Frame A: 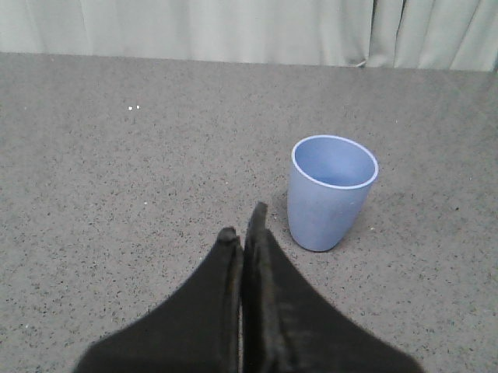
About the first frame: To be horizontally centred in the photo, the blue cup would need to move left.
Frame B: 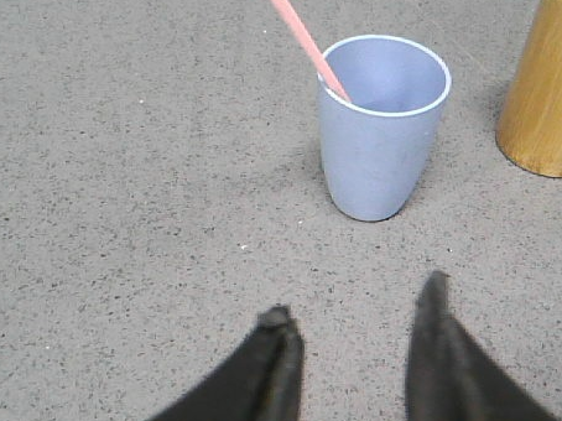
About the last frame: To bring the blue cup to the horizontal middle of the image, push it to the left.
